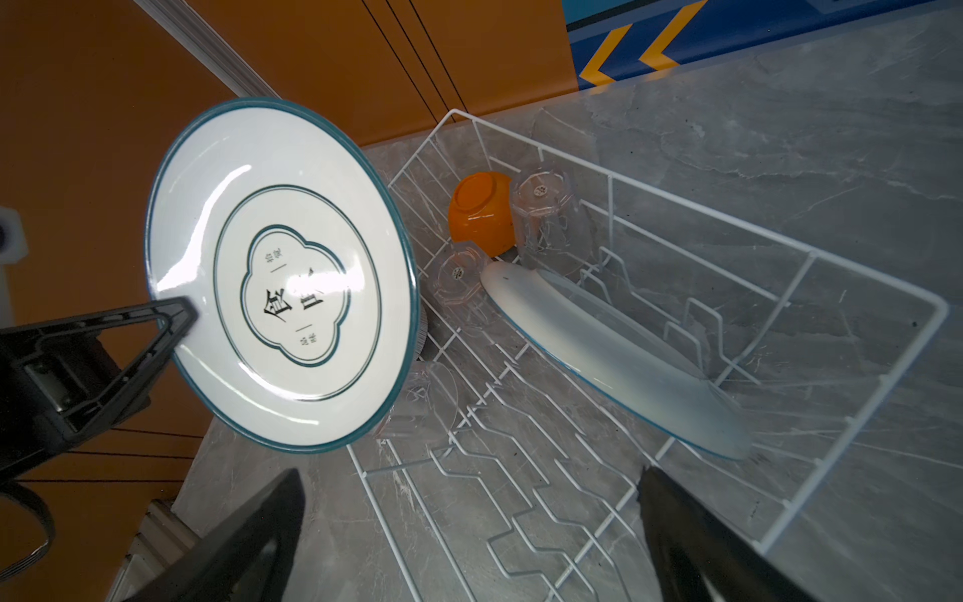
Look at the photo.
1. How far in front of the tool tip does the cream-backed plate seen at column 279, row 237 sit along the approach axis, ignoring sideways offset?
~4.4 inches
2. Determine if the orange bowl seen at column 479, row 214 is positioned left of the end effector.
no
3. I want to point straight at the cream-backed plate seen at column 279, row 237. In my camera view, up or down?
up
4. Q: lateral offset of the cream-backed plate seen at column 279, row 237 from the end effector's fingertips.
left by 3.9 inches
